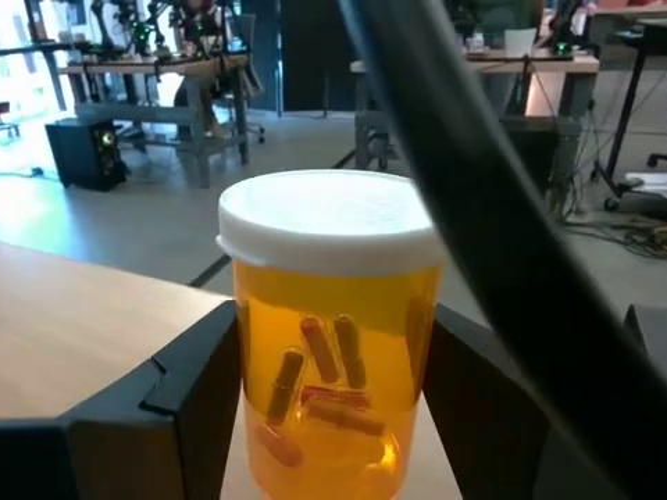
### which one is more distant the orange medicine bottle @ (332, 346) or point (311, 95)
Point (311, 95)

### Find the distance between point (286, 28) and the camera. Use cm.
423.7 cm

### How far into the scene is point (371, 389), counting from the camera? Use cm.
8.3 cm

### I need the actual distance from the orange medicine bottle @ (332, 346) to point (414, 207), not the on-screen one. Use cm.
2.9 cm

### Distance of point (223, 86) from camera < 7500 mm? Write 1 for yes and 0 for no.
1

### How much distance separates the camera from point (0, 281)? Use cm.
22.4 cm

